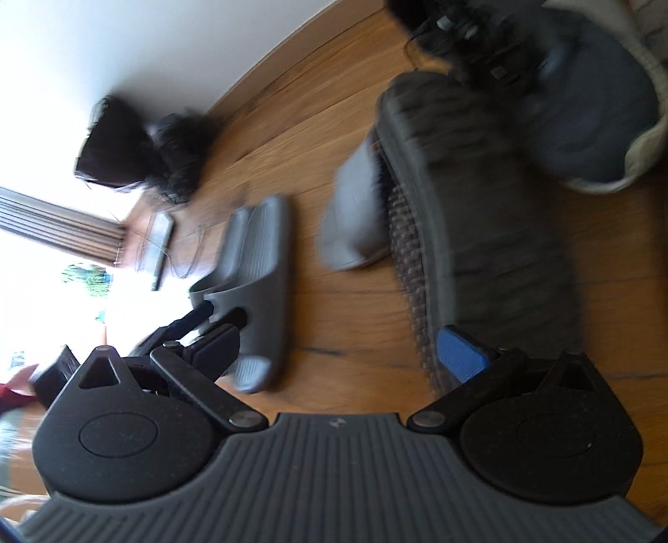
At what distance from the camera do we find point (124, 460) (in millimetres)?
36

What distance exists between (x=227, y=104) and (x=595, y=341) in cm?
82.9

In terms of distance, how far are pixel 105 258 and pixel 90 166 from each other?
191.2cm

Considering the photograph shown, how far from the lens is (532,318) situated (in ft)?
0.48

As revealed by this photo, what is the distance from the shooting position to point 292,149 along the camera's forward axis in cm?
44.2

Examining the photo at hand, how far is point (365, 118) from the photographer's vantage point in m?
0.34

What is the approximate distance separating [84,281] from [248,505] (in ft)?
10.36

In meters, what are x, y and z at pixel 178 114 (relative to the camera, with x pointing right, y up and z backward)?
(-0.454, 0.400, -0.754)

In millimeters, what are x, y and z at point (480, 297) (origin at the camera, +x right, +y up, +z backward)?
(75, -23, -149)

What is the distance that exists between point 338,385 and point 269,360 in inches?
3.73

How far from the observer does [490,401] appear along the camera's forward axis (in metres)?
0.07

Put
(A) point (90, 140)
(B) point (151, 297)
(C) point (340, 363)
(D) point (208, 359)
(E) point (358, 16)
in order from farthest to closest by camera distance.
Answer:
(B) point (151, 297) > (A) point (90, 140) > (E) point (358, 16) > (C) point (340, 363) > (D) point (208, 359)

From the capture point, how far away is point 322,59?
1.488 ft

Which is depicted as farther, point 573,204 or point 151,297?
point 151,297

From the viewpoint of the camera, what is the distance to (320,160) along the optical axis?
1.259ft

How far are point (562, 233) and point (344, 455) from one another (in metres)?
0.20

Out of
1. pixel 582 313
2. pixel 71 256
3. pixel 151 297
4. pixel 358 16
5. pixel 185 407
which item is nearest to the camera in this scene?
pixel 185 407

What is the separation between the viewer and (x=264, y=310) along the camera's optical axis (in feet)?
1.11

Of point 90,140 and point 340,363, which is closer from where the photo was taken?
point 340,363

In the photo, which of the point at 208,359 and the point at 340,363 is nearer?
the point at 208,359

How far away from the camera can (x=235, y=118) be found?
0.70m

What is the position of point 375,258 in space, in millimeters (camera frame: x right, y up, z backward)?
(35, -4, -272)

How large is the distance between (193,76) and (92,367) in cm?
76.4
